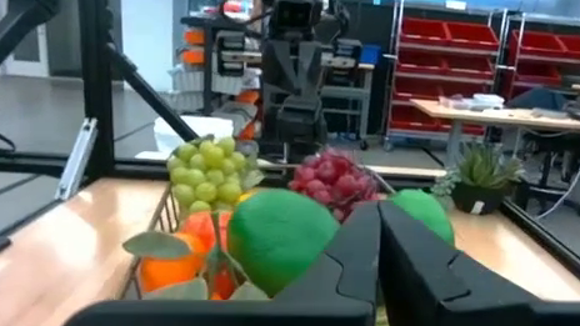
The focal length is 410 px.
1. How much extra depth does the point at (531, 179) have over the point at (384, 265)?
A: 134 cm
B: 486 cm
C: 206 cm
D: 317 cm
D: 317 cm
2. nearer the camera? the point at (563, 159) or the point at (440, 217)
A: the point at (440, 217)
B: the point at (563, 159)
A: the point at (440, 217)
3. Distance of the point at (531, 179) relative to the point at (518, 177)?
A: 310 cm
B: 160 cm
A: 310 cm
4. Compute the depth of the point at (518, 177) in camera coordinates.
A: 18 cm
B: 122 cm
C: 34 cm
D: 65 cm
D: 65 cm
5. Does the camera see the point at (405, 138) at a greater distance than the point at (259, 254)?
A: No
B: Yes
B: Yes
